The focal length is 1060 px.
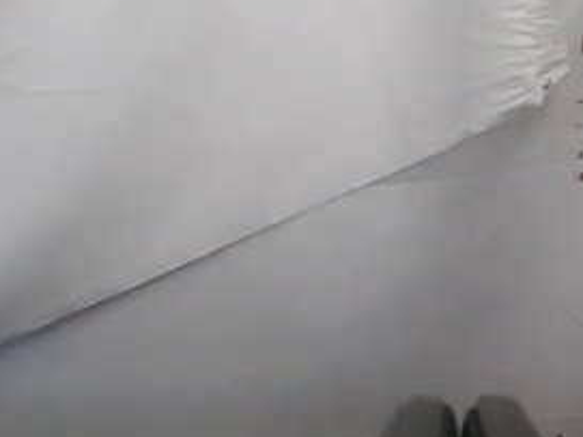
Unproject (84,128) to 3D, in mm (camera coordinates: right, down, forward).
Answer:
(-174, -77, 947)

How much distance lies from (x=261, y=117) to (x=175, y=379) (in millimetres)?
260

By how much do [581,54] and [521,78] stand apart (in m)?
0.057

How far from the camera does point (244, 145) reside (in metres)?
0.931

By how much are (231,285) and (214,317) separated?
0.035 m

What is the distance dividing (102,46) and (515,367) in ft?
1.486

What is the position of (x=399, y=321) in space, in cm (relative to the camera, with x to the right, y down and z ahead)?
(9.6, 9.3, 95.0)

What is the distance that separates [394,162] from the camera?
0.913 metres

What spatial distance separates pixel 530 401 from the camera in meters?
0.945

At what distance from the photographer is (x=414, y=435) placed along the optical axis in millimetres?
103

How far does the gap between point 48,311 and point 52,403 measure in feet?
0.301

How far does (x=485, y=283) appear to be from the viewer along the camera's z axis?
36.62 inches

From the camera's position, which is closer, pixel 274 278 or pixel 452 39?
pixel 452 39

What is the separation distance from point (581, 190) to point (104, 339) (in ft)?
1.481

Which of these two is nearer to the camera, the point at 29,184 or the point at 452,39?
the point at 452,39

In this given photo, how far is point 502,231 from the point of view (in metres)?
0.919

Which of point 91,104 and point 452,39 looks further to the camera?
point 91,104

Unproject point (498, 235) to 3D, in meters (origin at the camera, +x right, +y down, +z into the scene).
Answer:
(0.181, 0.015, 0.920)

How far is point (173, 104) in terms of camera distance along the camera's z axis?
93.1cm

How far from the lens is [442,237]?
3.045 feet

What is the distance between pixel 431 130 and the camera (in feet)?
2.952
